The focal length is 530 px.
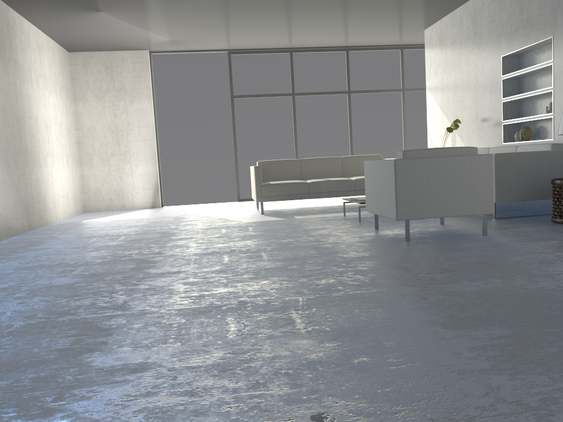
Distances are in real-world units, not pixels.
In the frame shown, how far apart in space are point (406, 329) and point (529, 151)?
136 inches

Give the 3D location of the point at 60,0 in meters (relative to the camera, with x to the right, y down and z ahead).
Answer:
(-2.40, -2.29, 5.84)

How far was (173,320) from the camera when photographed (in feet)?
7.12

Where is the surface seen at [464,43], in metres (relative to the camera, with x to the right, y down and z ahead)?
(2.36, -2.16, 6.82)

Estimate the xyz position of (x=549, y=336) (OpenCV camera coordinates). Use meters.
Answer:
(0.88, 0.41, 1.72)

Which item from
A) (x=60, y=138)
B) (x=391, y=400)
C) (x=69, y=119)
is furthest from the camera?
(x=69, y=119)

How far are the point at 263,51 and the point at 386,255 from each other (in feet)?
20.7

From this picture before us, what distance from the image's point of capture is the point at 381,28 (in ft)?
25.7

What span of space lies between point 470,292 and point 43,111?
6.19 meters

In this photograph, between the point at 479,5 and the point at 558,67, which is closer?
the point at 558,67

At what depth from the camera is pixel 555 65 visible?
5.02m

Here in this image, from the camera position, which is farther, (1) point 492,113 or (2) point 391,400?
(1) point 492,113

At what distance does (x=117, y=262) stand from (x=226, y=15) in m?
4.20

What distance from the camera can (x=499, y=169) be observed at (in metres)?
4.66

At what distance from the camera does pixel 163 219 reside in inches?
261

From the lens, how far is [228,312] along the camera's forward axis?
224 centimetres

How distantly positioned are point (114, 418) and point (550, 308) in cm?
161

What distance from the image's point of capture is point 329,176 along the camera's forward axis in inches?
281

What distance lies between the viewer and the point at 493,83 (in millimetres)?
6166

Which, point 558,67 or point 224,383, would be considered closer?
point 224,383

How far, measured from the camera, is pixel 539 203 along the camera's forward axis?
17.7ft

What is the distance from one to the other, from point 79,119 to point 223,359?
7.58 metres

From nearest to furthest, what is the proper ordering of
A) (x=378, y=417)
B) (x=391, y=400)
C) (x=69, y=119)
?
1. (x=378, y=417)
2. (x=391, y=400)
3. (x=69, y=119)
